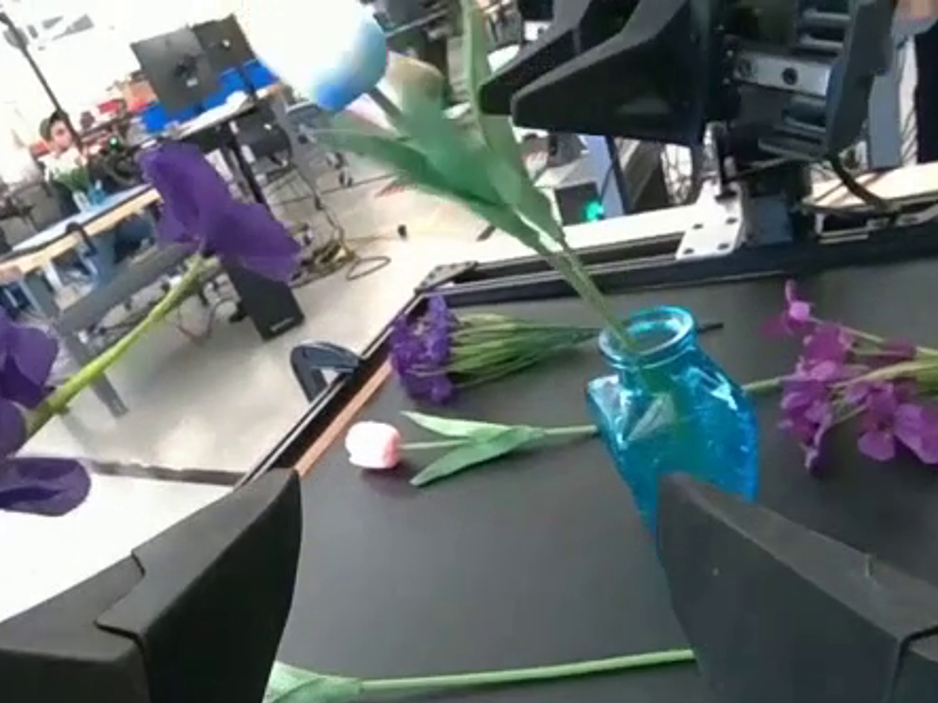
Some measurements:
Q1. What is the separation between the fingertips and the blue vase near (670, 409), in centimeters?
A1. 25.0 cm

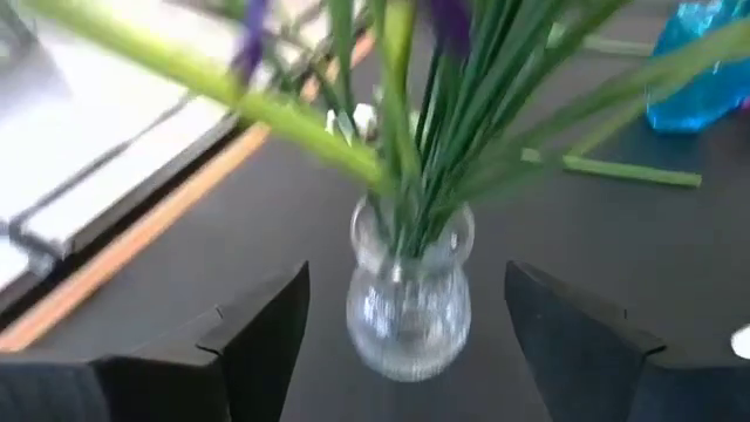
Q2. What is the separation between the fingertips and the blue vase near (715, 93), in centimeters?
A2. 37.2 cm

